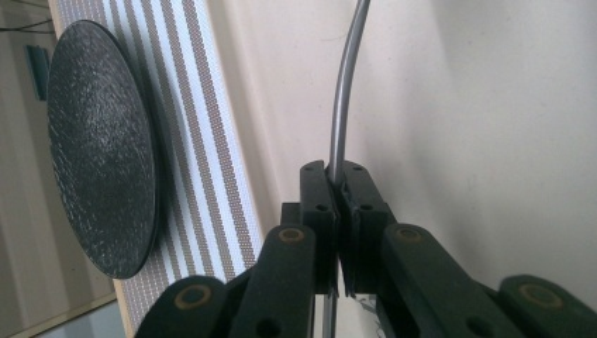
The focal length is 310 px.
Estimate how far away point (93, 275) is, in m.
1.153
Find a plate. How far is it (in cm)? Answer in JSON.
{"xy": [99, 148], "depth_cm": 27.4}
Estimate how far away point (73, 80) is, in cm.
27.1
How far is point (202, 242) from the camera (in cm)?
20.8
